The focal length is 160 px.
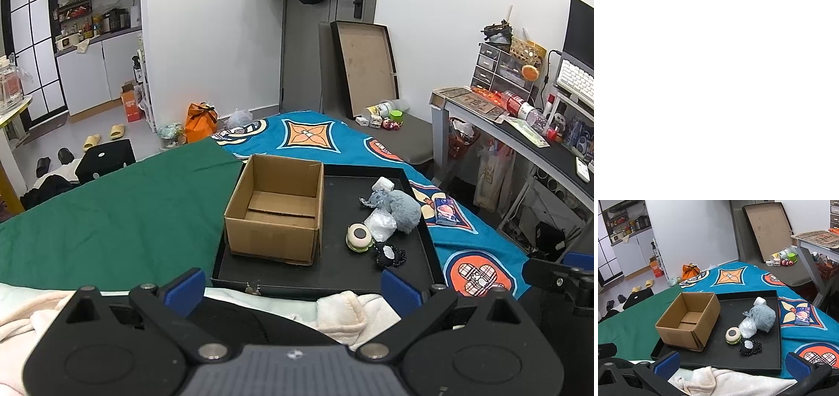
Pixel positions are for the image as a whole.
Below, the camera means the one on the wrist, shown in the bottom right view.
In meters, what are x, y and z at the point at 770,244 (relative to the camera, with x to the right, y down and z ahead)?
(0.346, -0.366, 1.039)

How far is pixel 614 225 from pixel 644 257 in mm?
1031

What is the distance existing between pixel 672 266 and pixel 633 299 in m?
0.63

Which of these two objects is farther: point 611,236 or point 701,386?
point 611,236

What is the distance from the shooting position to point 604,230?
2.52m

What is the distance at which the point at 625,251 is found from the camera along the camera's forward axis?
2519 mm

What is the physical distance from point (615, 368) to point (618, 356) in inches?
25.65

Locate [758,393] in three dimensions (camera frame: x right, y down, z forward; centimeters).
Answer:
(8.8, 21.7, 32.1)

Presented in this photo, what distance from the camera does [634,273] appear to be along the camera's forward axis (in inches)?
109.31

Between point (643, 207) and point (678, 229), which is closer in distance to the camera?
point (678, 229)

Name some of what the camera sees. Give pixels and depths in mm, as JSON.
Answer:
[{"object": "empty cardboard box", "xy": [688, 319], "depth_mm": 634}]

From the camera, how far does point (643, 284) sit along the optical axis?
7.751 feet

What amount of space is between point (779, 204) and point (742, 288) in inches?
31.68

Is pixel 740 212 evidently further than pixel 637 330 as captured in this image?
Yes

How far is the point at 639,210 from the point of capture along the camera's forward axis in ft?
8.69

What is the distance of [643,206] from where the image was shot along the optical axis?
264.5 cm

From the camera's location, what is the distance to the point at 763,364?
414mm

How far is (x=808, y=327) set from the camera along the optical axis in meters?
0.47
